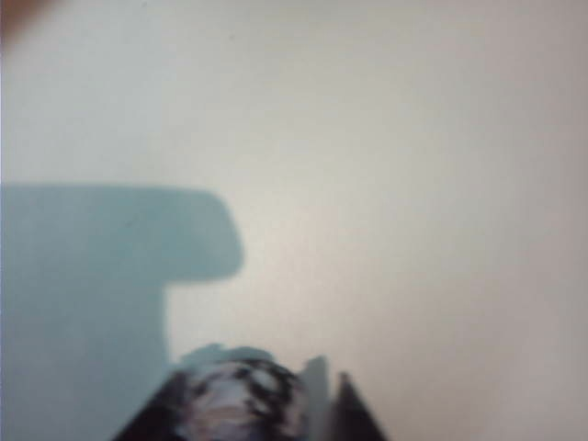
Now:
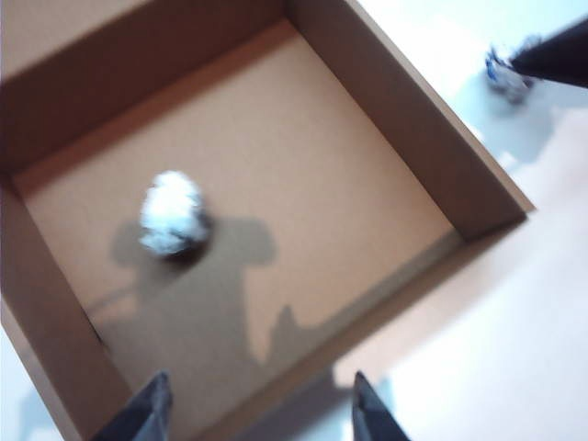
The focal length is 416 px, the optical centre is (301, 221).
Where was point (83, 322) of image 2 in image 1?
out of view
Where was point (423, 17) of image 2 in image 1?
out of view
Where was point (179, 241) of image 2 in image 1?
out of view
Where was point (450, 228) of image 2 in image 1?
out of view
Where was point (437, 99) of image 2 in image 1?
out of view
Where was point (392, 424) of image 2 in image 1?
on the gripper
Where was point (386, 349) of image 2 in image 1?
out of view
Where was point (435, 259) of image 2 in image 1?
out of view
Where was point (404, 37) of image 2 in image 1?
out of view
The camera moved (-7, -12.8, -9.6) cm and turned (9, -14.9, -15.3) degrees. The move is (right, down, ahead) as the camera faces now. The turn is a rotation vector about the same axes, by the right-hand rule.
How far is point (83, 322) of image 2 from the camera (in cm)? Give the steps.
Match in image 1: out of view, so can't triangulate
Depth by eye: about 21.5 cm
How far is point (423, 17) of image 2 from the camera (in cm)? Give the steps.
Match in image 1: out of view, so can't triangulate
Depth by eye: about 27.2 cm
